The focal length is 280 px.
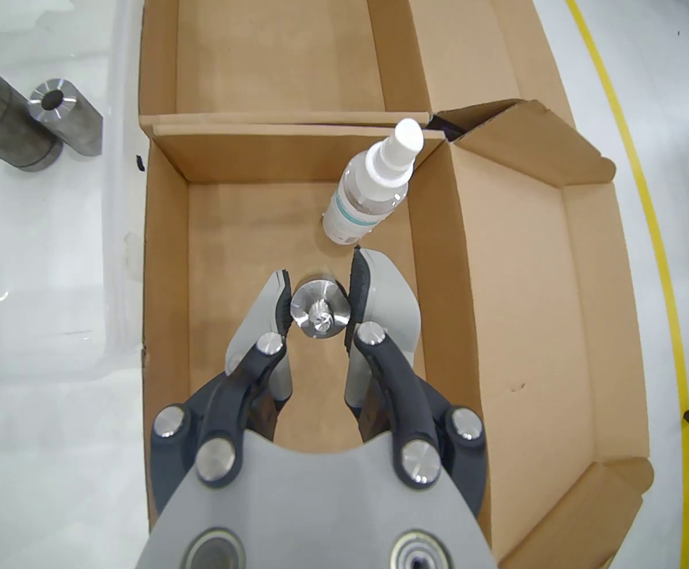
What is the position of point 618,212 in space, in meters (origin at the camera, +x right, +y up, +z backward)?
(0.315, 0.082, -0.300)

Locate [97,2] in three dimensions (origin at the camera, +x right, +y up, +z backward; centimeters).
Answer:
(-20.4, 23.4, -17.8)

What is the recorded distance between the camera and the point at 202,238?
22.7cm

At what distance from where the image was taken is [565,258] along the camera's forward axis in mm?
297

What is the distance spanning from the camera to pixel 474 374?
20.1 centimetres

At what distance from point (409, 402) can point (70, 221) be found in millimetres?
302

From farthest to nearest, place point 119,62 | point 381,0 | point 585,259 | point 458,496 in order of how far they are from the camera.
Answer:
point 585,259 > point 381,0 > point 119,62 > point 458,496

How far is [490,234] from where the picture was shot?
0.714ft

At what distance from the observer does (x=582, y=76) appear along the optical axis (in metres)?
1.193

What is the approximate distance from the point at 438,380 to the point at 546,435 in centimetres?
10.6

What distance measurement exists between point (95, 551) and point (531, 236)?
46.8 centimetres

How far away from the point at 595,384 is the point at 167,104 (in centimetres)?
51.4

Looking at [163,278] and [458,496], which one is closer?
[458,496]

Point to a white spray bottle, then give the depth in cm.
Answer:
(375,185), 14.3 cm

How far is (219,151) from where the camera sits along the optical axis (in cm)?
19.2

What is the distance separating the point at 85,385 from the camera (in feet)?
0.675

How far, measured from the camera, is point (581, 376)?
288mm

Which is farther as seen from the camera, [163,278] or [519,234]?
[519,234]
